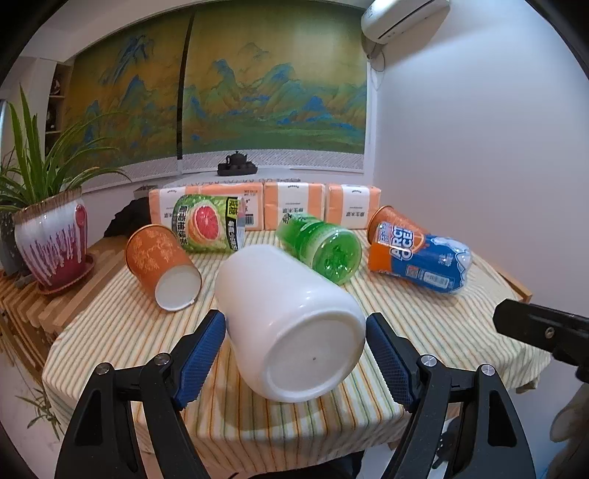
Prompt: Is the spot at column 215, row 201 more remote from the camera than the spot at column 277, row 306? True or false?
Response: true

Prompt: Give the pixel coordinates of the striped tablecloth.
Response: column 122, row 324

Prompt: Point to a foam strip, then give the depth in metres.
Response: The camera can't see the foam strip from here.

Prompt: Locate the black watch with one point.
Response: I'd need a view that shows the black watch, and this one doesn't.

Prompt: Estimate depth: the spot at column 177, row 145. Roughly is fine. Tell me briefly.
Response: The depth is 1.46 m.

